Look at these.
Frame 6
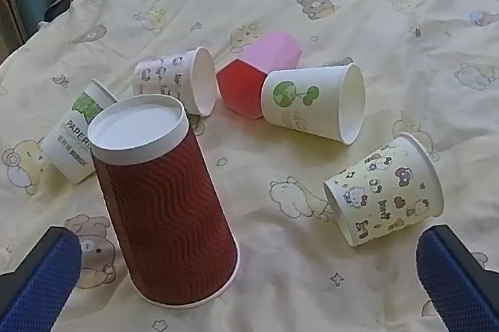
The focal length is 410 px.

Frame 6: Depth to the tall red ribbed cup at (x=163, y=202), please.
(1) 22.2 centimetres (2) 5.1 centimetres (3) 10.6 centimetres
1
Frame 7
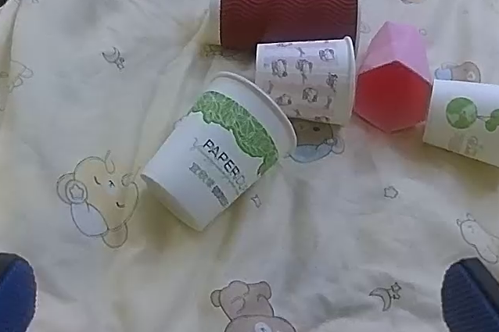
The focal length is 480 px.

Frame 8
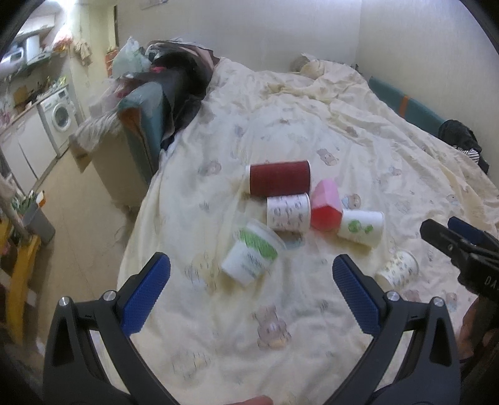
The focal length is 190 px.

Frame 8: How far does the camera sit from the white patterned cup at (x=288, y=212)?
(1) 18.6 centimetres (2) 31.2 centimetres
2
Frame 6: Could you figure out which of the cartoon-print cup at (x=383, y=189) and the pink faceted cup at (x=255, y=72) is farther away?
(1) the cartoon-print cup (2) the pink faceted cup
2
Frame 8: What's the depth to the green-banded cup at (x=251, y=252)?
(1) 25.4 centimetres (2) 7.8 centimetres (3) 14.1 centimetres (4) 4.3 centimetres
1
